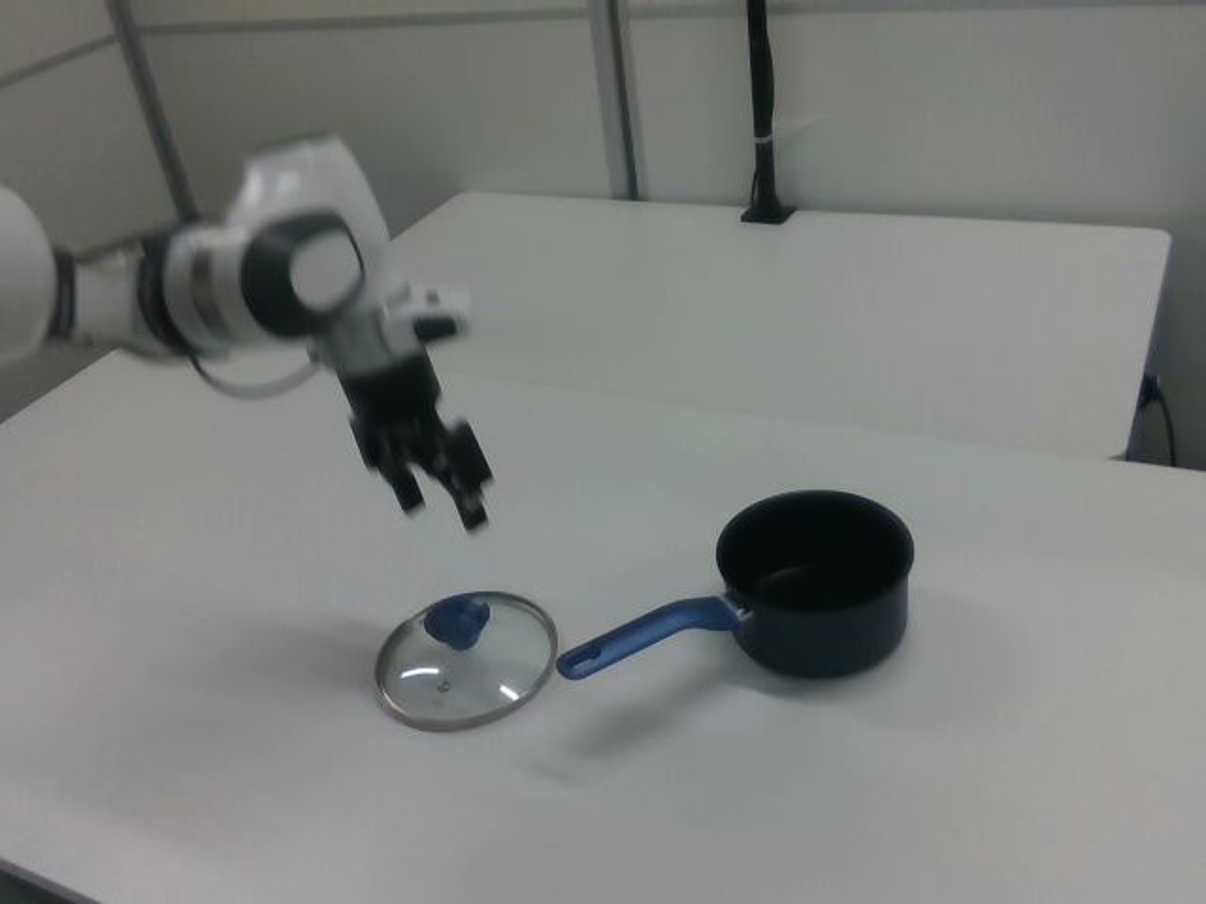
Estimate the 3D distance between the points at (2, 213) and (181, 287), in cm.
19.5
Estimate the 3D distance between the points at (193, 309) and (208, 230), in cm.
5.8
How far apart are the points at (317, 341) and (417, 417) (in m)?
0.099
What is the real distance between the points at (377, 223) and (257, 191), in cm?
9.9
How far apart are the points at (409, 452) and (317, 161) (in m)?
0.247
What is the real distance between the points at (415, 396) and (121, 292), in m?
0.231
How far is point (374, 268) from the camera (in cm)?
87.2
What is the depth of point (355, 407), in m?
0.926
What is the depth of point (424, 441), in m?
0.935
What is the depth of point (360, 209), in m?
0.854
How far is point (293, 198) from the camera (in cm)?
80.7
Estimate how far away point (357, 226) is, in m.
0.851
